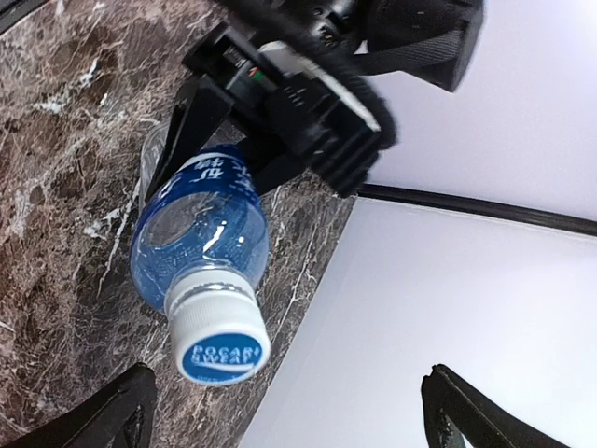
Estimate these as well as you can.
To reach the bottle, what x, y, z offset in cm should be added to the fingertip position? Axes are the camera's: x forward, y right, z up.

1.5, -3.2, 4.3

